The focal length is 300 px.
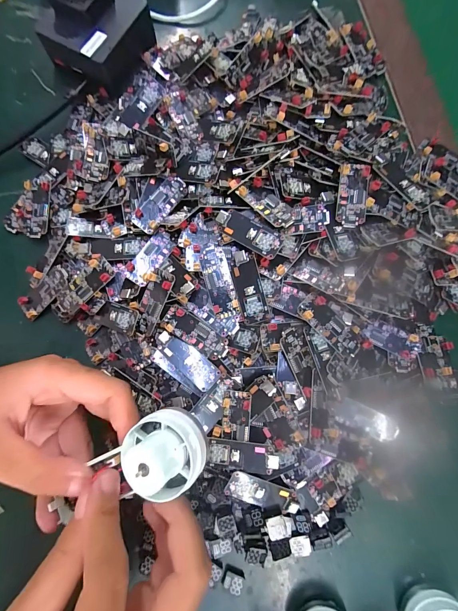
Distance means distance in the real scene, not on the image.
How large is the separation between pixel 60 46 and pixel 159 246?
0.203 meters

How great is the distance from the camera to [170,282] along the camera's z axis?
21.2 centimetres

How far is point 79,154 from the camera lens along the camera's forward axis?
252 mm

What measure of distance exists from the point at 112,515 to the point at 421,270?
0.244 metres

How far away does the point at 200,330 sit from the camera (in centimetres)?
21.8

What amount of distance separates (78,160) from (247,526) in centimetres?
30.1

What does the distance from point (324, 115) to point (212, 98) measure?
0.104 meters

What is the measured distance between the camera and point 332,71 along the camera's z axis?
0.256m

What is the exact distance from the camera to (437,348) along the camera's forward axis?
0.737 ft

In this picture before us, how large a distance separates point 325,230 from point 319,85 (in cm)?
12.9

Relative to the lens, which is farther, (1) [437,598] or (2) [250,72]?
(2) [250,72]

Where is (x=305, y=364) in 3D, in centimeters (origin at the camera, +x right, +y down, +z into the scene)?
(5.2, 4.0, 20.7)

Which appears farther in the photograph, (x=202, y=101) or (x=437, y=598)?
(x=202, y=101)

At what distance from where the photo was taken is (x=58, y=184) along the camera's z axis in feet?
0.834

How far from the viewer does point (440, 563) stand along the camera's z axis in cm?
21.5

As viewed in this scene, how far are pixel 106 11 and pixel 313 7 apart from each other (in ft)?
0.630

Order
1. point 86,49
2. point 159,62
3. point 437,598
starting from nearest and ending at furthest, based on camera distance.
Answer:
point 437,598 < point 86,49 < point 159,62

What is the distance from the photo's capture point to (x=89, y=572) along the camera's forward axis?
0.404 feet

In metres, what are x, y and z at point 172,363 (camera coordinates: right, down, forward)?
(-0.041, 0.042, 0.217)

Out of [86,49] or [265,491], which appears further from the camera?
[86,49]

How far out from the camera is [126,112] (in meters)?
0.255

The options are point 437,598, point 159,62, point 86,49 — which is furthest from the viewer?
point 159,62

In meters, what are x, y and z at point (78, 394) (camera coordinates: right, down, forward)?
(-0.082, 0.048, 0.164)
